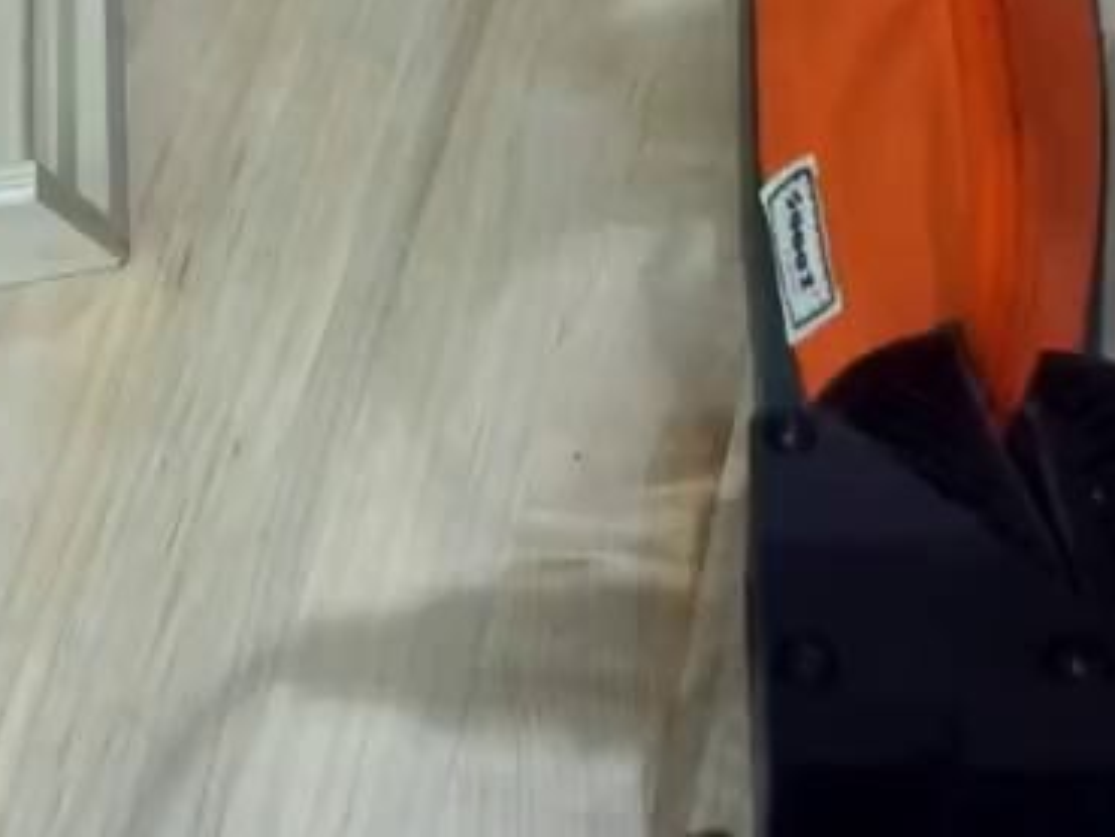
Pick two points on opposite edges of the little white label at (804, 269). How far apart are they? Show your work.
Actual size: about 3.5 cm
Edge pixels: (785, 168), (816, 328)
Size in pixels = sqrt((816 - 785)^2 + (328 - 168)^2) = 163 px
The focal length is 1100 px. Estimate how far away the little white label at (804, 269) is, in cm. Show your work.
Distance = focal length * actual size / size in pixels = 1100 * 3.5 / 163 = 23.6 cm
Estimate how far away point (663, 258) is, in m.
0.289
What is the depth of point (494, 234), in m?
0.289
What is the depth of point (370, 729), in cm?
24.9
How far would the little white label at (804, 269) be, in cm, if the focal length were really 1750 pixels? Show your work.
Distance = focal length * actual size / size in pixels = 1750 * 3.5 / 163 = 37.6 cm
